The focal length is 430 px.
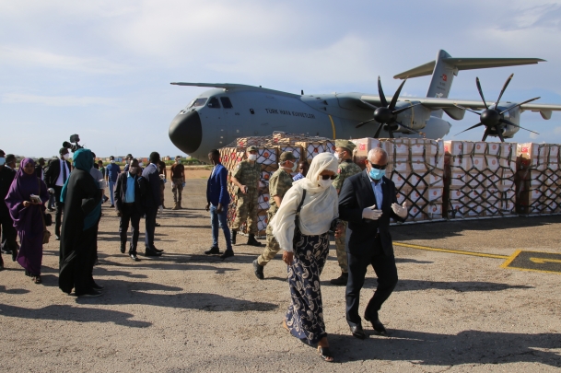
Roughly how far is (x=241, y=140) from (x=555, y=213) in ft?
34.3

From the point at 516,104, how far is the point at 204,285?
651 inches

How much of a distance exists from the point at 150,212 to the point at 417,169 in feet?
24.0

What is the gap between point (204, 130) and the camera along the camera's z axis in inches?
579

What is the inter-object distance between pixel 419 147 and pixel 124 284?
859cm

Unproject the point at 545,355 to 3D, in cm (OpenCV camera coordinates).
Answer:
(240, 152, 391)

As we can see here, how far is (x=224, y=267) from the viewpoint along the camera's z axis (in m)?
7.22

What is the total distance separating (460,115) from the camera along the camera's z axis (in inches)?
809

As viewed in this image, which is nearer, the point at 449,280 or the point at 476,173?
the point at 449,280

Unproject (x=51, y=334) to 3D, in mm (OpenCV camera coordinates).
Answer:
(-2353, 1521, 4445)

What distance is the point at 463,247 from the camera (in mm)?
8920

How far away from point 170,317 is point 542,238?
8804 millimetres

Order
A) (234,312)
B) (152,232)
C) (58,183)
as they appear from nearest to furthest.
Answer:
(234,312), (152,232), (58,183)

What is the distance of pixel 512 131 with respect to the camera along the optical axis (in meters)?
18.0

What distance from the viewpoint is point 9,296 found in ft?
18.8

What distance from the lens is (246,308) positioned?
17.1ft

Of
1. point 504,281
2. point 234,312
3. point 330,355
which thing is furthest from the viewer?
point 504,281

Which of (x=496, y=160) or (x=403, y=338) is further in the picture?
(x=496, y=160)

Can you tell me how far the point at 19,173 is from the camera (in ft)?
21.6

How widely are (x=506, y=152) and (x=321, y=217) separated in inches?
444

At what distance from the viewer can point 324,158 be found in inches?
156

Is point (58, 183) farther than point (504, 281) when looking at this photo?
Yes

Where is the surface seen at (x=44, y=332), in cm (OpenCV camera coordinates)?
(-246, 152, 452)
